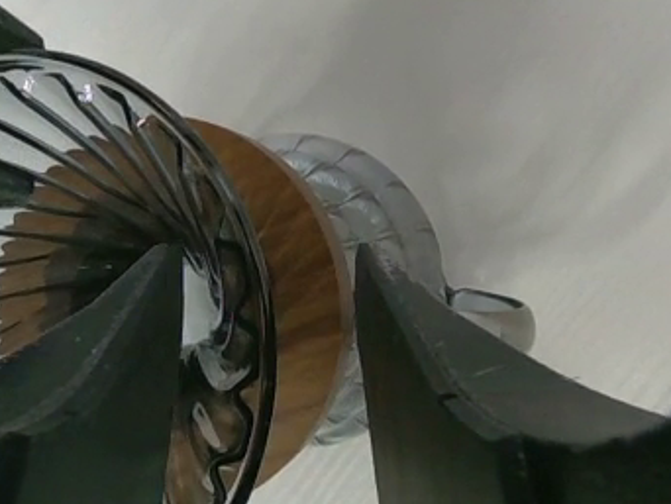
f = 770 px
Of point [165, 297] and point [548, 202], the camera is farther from point [548, 202].
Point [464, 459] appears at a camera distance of 7.0 cm.
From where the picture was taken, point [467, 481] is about 6.9 cm away.
